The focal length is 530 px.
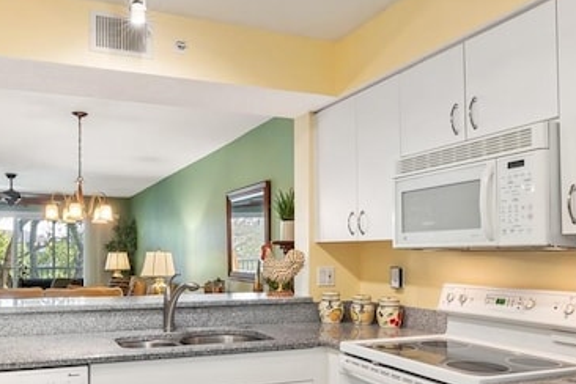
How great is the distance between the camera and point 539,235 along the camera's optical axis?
5.58 feet

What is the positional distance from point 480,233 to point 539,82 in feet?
1.70

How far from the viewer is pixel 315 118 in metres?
3.05

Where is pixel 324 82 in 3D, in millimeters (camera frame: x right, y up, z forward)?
(176, 543, 2787)

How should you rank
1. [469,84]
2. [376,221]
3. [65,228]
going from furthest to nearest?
1. [65,228]
2. [376,221]
3. [469,84]

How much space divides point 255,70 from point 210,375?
4.68 feet

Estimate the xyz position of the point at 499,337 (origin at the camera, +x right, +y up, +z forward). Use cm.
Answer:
(83, -58, 215)

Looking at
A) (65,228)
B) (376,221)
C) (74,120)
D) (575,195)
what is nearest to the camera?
(575,195)

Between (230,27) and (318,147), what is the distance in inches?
32.0

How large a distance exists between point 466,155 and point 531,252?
50 centimetres

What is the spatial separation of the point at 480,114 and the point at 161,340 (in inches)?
64.8

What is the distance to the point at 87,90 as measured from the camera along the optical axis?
250 cm

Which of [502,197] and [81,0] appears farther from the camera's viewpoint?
[81,0]

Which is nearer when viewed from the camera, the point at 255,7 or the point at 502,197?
the point at 502,197

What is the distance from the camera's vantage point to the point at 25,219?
30.3 ft

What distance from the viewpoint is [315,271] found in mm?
2981

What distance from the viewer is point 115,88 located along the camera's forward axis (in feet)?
8.17

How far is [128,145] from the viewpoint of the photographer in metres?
5.31

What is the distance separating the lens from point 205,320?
2660 millimetres

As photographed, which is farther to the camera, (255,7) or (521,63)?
(255,7)

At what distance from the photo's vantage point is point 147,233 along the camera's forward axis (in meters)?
8.47

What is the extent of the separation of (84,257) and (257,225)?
244 inches

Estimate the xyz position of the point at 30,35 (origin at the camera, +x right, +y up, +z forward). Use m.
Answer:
(-1.05, 0.63, 2.14)
